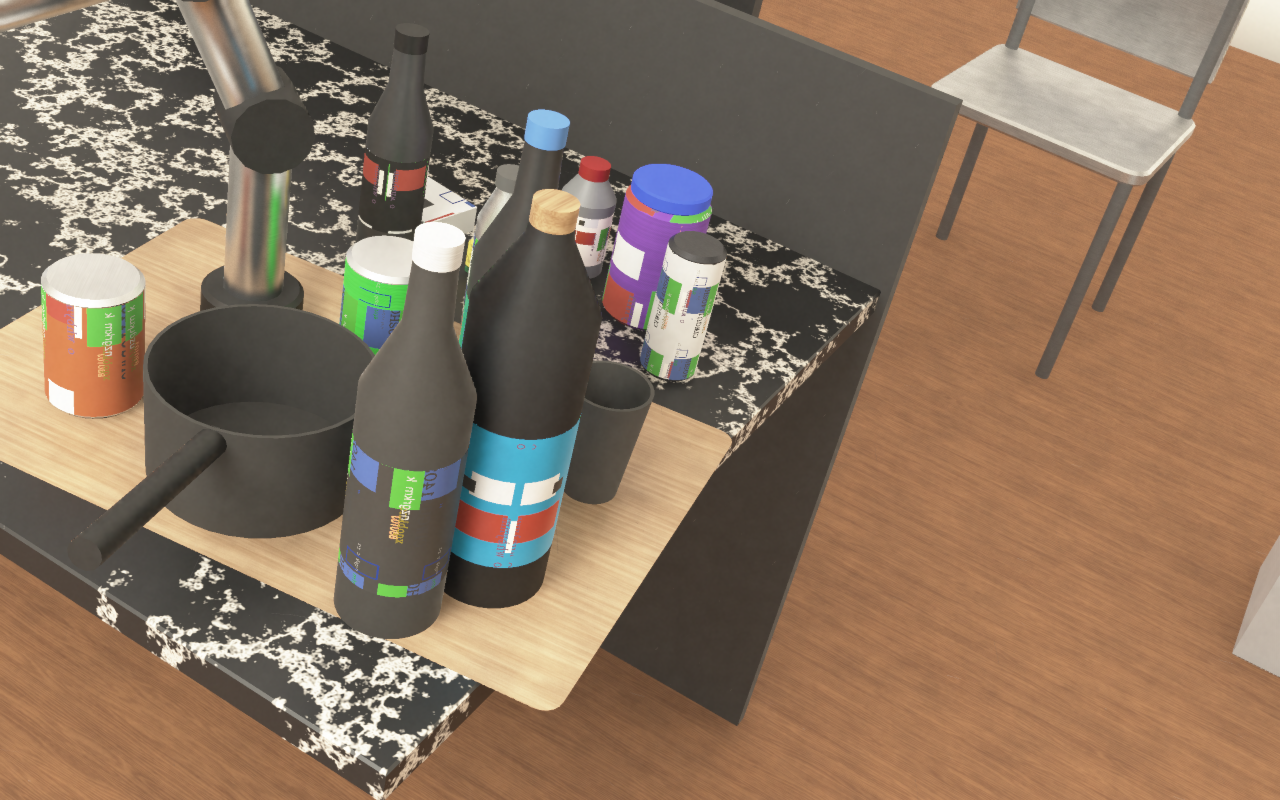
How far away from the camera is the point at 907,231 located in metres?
1.52

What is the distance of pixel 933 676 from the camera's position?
6.914ft

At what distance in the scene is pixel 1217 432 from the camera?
9.322ft

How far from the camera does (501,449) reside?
0.97m

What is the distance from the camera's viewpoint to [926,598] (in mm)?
2248

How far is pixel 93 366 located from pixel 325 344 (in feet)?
0.57

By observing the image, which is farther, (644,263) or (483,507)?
(644,263)

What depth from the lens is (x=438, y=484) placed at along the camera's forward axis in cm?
93.6

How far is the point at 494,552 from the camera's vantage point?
3.343 ft

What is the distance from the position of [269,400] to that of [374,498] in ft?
0.94

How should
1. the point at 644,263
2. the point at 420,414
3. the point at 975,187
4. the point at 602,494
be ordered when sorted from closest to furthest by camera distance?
the point at 420,414 → the point at 602,494 → the point at 644,263 → the point at 975,187

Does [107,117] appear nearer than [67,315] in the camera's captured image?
No

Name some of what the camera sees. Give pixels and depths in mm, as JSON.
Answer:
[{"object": "cup", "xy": [607, 430], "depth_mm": 1118}, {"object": "can", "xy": [93, 335], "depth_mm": 1082}]

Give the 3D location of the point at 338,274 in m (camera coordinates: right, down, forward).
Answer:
(-0.284, -0.118, 1.371)

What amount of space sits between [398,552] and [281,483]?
0.419ft

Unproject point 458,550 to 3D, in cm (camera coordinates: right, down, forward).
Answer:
(-12.8, 10.6, 102.6)

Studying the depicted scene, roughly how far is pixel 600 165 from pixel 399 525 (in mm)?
570

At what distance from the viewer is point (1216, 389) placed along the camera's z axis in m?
2.98
